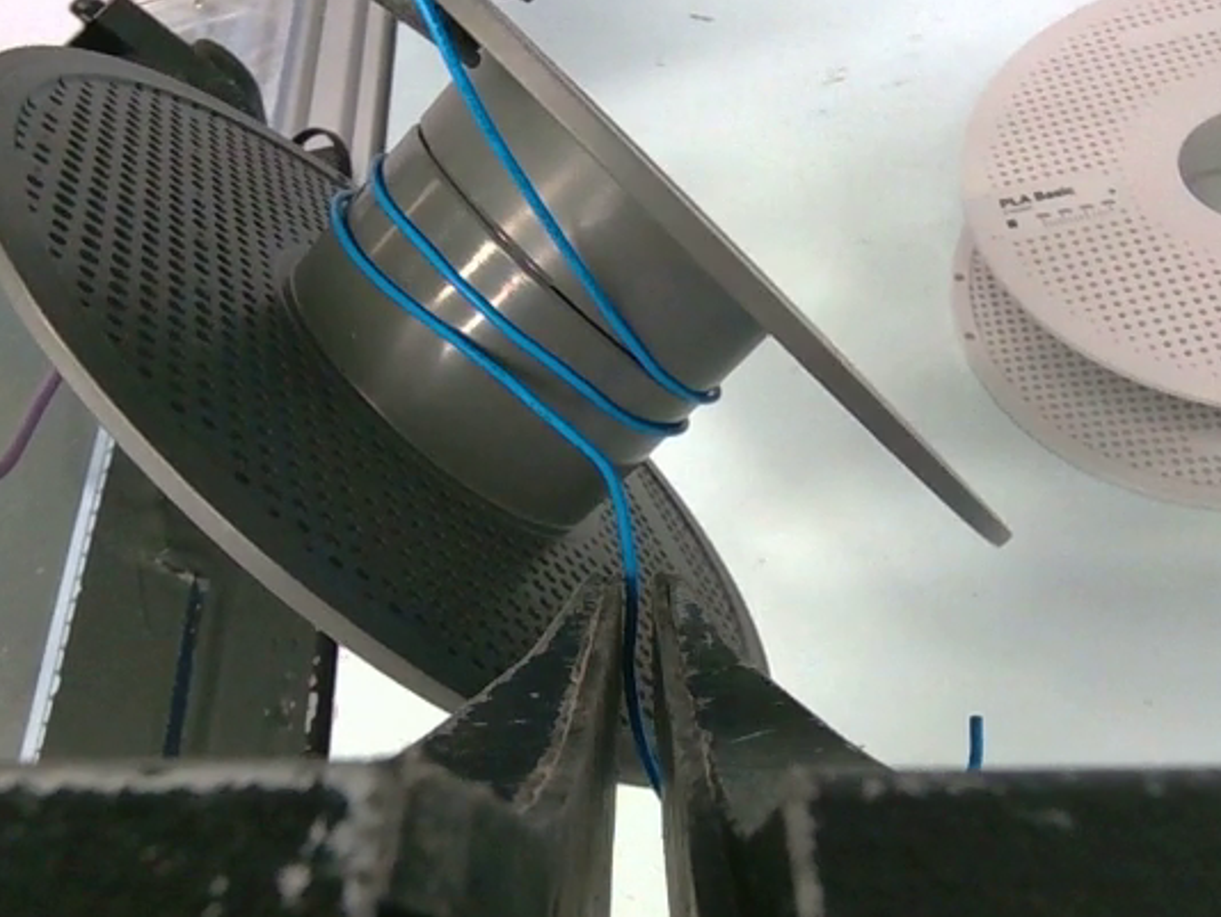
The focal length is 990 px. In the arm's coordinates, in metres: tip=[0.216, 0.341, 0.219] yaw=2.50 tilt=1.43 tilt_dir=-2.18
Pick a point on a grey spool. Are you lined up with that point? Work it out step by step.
Grey spool: pixel (142, 202)
Spot straight below the gripper: (762, 848)
Offset right in the picture ~ -0.074 m
Offset up in the picture ~ 0.058 m
Picture right, in the arm's axes = (cos(yaw), sin(yaw)) = (cos(2.50), sin(2.50)) = (-0.801, 0.598)
Picture up, in the arm's axes = (-sin(yaw), cos(yaw)) = (-0.598, -0.801)
Move = offset right * picture right + offset up * picture up = -0.074 * (-0.801, 0.598) + 0.058 * (-0.598, -0.801) = (0.025, -0.091) m
New position = tip + move = (0.216, 0.341) + (0.025, -0.091) = (0.241, 0.250) m
Length of the move = sqrt(0.025**2 + (-0.091)**2) = 0.094 m
Lined up (within 0.02 m)? 0.094 >= 0.02, so no
